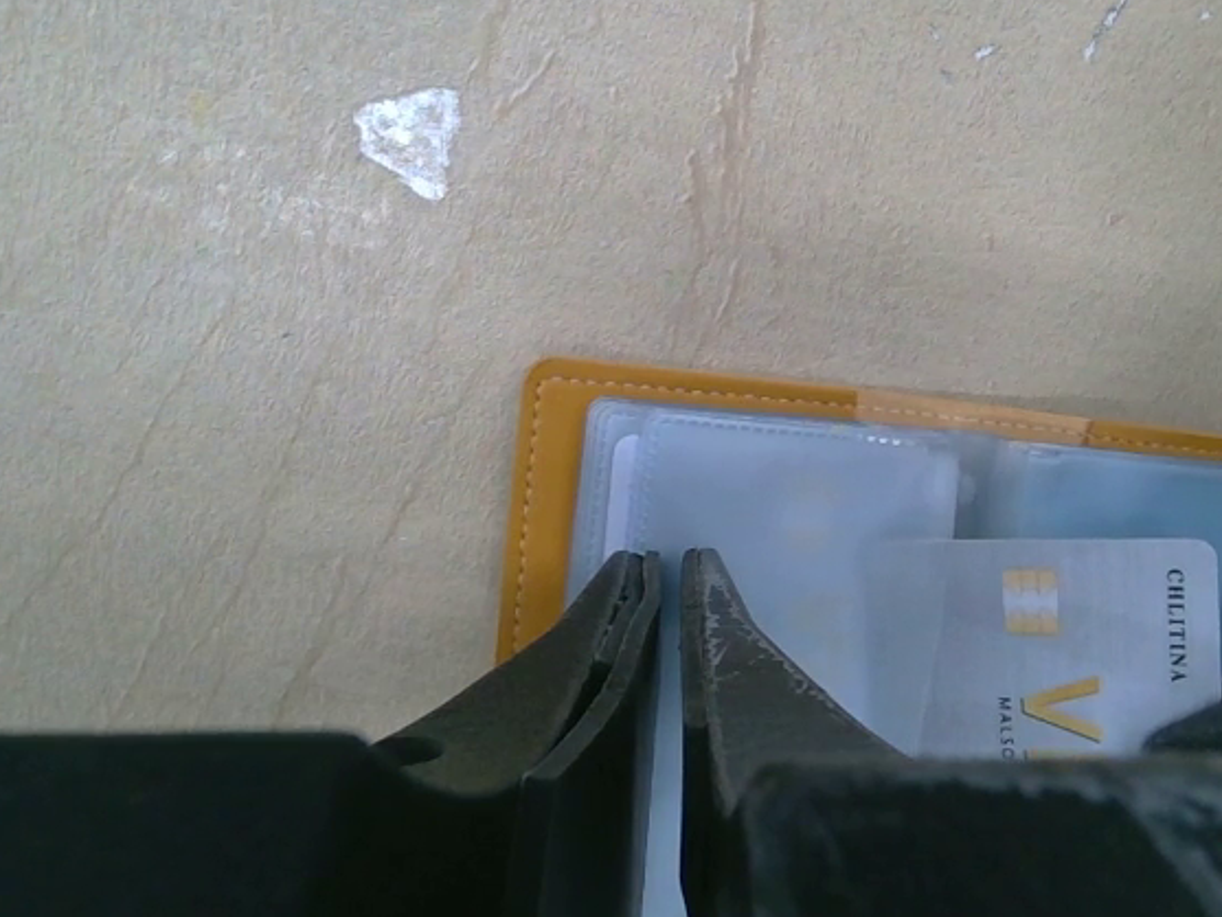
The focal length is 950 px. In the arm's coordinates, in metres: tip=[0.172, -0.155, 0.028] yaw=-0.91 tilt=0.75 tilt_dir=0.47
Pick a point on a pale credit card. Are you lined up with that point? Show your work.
Pale credit card: pixel (1076, 665)
Where the gripper would land if lowered straight down: (656, 544)
Gap right in the image ≈ 0.064 m
Gap up in the image ≈ -0.016 m
Image right, in the arm's axes = (cos(yaw), sin(yaw)) = (cos(-0.91), sin(-0.91)) = (0.614, -0.790)
Image up, in the arm's axes = (-sin(yaw), cos(yaw)) = (0.790, 0.614)
Move = gap right × image right + gap up × image up = 0.064 × (0.614, -0.790) + (-0.016) × (0.790, 0.614) = (0.027, -0.060) m
New position = tip + move = (0.172, -0.155) + (0.027, -0.060) = (0.199, -0.215) m
Distance to move = √(0.027² + (-0.060)²) = 0.066 m
Lined up (within 0.02 m)? 0.066 ≥ 0.02, so no
